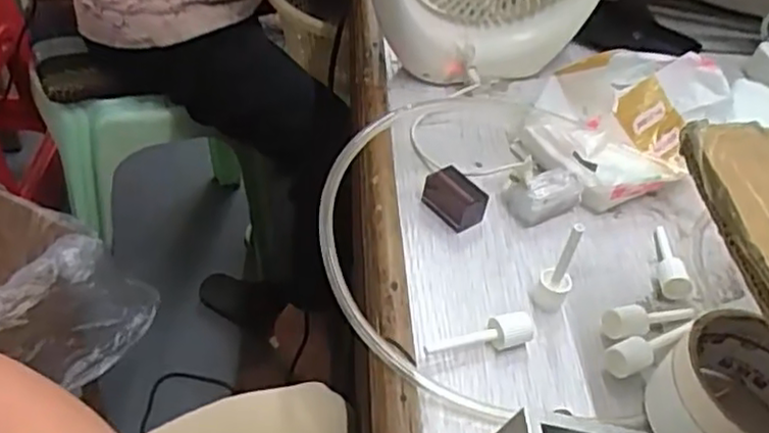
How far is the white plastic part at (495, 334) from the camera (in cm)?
40.2
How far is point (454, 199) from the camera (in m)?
0.470
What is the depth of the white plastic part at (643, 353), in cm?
41.1
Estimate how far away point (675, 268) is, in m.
0.458
